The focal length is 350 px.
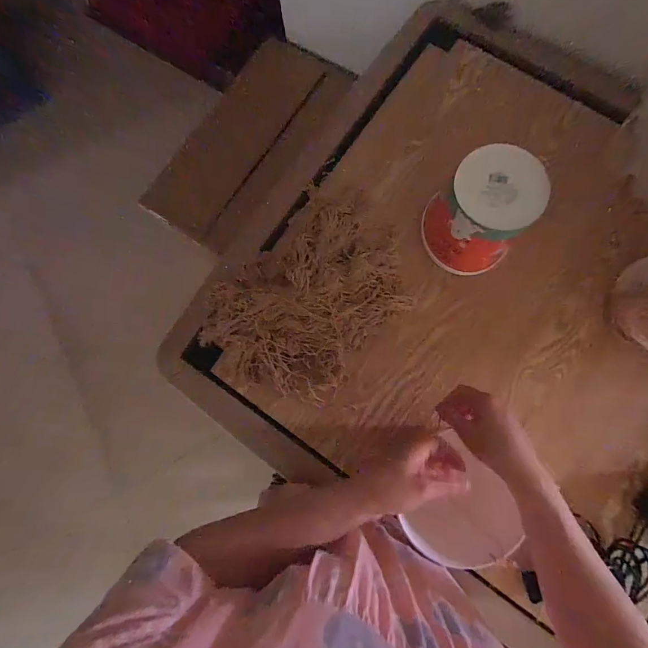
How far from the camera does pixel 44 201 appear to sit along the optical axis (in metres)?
0.362

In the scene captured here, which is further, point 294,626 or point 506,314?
point 506,314

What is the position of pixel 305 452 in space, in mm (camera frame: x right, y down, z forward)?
(-30, 207, 575)

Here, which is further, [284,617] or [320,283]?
[320,283]

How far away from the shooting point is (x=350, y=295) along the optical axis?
0.553 meters

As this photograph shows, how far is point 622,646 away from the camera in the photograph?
299mm

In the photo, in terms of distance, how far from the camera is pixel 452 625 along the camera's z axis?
299 mm

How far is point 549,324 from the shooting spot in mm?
586

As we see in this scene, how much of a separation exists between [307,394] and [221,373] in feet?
0.477

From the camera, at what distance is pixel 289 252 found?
58.2 centimetres

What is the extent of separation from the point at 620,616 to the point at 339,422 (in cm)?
36.5

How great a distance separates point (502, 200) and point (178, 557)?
21.74 inches

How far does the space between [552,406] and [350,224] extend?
0.443m

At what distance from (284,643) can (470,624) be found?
0.592 ft

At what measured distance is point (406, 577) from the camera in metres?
0.345

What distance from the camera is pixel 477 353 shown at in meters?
0.594

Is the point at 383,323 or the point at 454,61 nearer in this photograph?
the point at 383,323

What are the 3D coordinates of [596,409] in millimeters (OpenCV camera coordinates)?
(438, 137, 565)

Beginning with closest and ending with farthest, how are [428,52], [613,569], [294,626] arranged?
[294,626], [613,569], [428,52]

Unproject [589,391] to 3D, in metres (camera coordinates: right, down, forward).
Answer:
(0.432, 0.109, 0.573)

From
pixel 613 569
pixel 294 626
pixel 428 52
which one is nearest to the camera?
pixel 294 626

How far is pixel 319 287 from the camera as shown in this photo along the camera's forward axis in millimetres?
545

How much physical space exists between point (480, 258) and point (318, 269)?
25.1 cm
